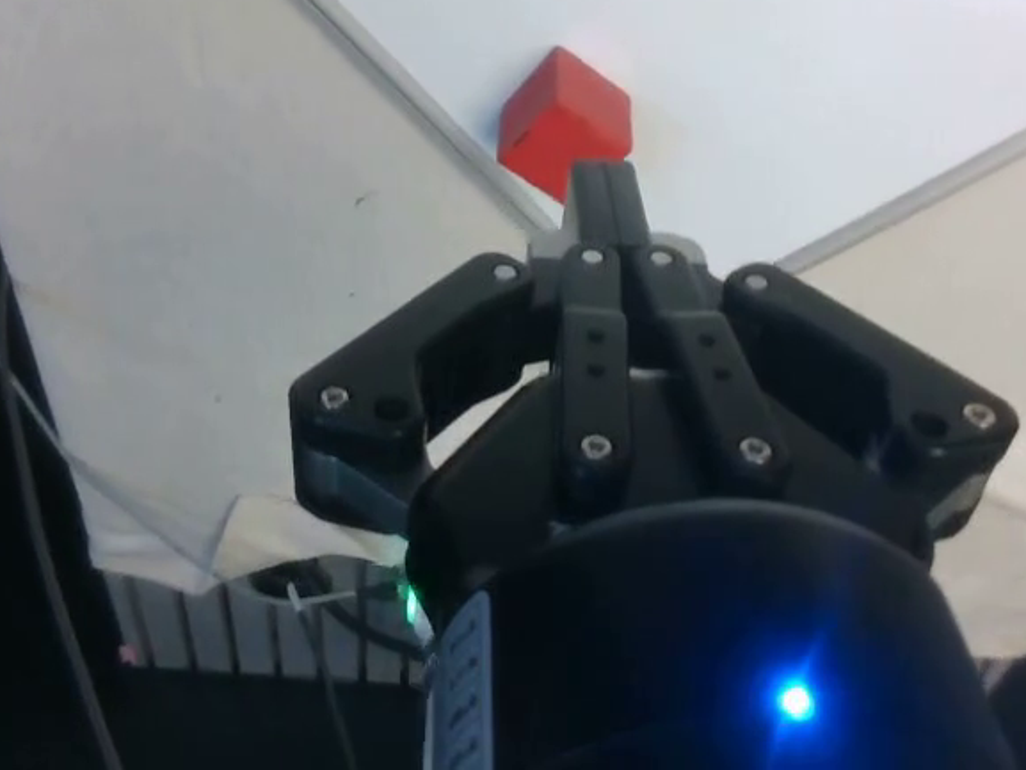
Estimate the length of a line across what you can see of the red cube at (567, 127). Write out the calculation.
Real size: about 6.7 cm
Endpoints: (528, 181), (604, 77)
Apparent size = sqrt((604 - 528)^2 + (181 - 77)^2) = 129 px
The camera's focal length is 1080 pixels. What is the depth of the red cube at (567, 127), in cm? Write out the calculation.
Depth = focal length * real size / apparent size = 1080 * 6.7 / 129 = 56.1 cm
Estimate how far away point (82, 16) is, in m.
0.567
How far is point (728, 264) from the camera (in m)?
0.652
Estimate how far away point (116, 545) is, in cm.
90.2
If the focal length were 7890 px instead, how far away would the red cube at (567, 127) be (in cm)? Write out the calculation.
Depth = focal length * real size / apparent size = 7890 * 6.7 / 129 = 409.8 cm
